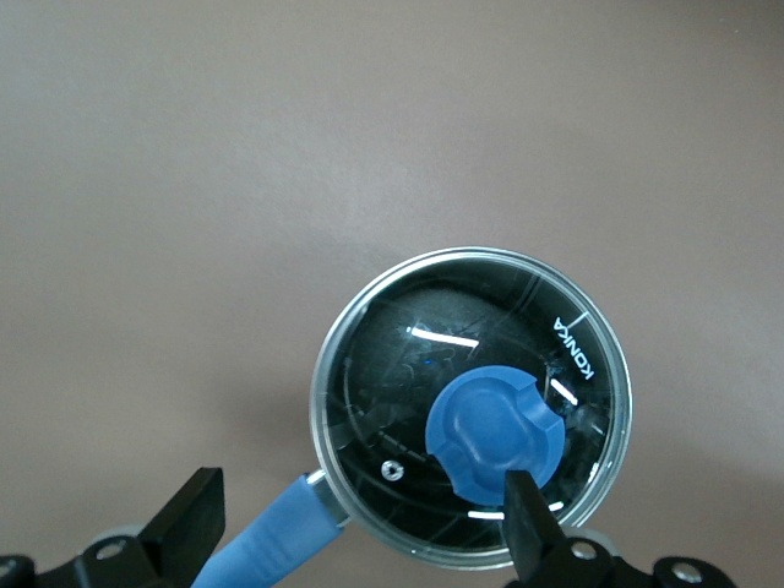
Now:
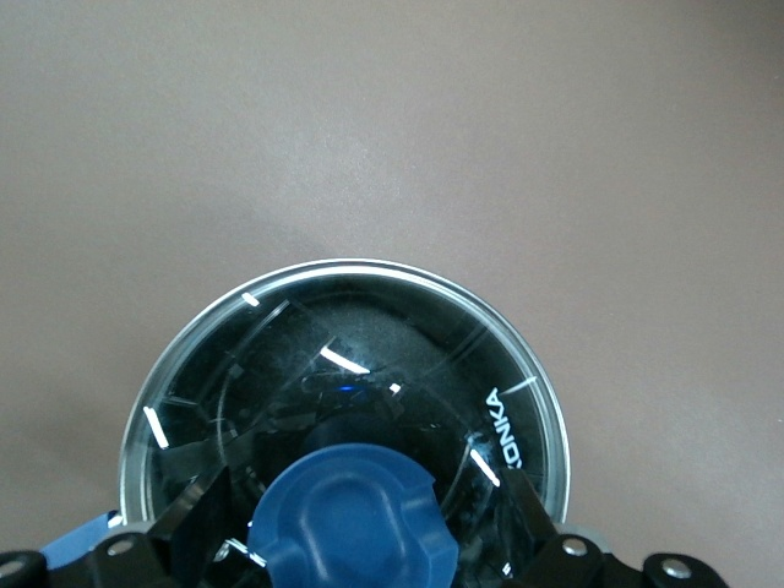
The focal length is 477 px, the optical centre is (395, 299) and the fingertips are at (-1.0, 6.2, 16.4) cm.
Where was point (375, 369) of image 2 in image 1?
[457, 333]
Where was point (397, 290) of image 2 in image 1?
[462, 268]
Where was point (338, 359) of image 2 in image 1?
[427, 334]
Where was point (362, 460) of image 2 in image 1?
[485, 378]
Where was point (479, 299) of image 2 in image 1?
[530, 256]
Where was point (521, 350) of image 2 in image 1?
[571, 289]
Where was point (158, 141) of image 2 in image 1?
[249, 204]
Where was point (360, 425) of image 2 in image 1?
[466, 368]
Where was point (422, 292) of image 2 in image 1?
[482, 263]
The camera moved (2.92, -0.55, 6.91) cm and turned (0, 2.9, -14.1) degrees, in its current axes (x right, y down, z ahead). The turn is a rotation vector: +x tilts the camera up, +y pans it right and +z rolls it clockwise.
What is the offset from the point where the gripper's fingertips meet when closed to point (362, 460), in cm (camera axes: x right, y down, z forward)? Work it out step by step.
Same point in image 1: (485, 378)
Lens distortion: small
With the camera's turn undone = (485, 378) rotated by (0, -2.9, 14.1) degrees = (439, 394)
Shift in x = 439 − 362 = 77 px
Pixels from centre = 439 − 395 = 44 px
Depth = (focal length × move right − pixels from centre × move ahead) ÷ shift = (477 × 2.92 − 44 × 6.91) ÷ 77 = (1392.84 − 304.04) ÷ 77 = 1088.8 ÷ 77 = 14.1 cm
Right of the camera = (x − centre x) × depth ÷ focal length = (362 − 395) × 14.1 ÷ 477 = -1.0 cm
Down from the camera = (y − centre y) × depth ÷ focal length = (460 − 299) × 14.1 ÷ 477 = 4.8 cm
From the fingertips = (right, down, depth) − fingertips = (-1.0, 4.8, 14.1) − (-1.0, 6.2, 16.4) = (0.0, -1.4, -2.3) cm
Between the fingers? maybe
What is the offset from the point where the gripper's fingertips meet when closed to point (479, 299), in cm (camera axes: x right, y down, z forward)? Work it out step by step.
Same point in image 1: (530, 256)
Lens distortion: small
With the camera's turn undone = (530, 256) rotated by (0, -2.9, 14.1) degrees = (511, 287)
Shift in x = 511 − 479 = 32 px
Pixels from centre = 511 − 395 = 116 px
Depth = (focal length × move right − pixels from centre × move ahead) ÷ shift = (477 × 2.92 − 116 × 6.91) ÷ 32 = (1392.84 − 801.56) ÷ 32 = 591.28 ÷ 32 = 18.5 cm
Right of the camera = (x − centre x) × depth ÷ focal length = (479 − 395) × 18.5 ÷ 477 = 3.3 cm
Down from the camera = (y − centre y) × depth ÷ focal length = (299 − 299) × 18.5 ÷ 477 = 0.0 cm
From the fingertips = (right, down, depth) − fingertips = (3.3, 0.0, 18.5) − (-1.0, 6.2, 16.4) = (4.3, -6.2, 2.1) cm
Between the fingers? no
